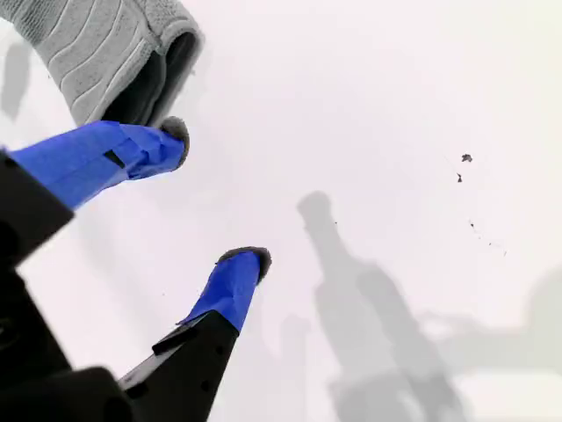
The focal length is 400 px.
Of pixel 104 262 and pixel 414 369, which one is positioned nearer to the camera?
pixel 414 369

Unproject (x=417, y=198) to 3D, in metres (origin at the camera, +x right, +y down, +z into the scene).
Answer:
(0.065, -0.006, 0.194)

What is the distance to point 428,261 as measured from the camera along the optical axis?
0.193 meters

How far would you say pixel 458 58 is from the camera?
0.177 meters

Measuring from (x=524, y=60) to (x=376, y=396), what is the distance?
0.173m

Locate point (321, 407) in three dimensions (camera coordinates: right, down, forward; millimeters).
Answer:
(22, 111, 226)

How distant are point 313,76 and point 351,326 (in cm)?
13.7

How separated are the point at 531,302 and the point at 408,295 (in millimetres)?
52

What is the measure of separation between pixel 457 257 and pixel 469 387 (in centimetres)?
6.1

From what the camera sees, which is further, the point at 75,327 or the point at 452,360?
the point at 75,327

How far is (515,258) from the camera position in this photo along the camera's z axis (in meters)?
0.172

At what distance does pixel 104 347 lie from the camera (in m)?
0.316

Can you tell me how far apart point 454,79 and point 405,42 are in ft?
0.099

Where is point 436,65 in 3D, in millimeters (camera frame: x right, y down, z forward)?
(70, -67, 183)

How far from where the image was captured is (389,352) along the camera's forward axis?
206 millimetres

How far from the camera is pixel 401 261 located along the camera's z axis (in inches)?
7.87

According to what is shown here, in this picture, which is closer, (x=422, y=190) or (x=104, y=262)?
(x=422, y=190)

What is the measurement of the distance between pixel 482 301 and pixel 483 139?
0.072 metres

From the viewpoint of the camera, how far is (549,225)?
164 mm

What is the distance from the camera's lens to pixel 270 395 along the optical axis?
0.243 m

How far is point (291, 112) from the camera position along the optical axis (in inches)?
8.69
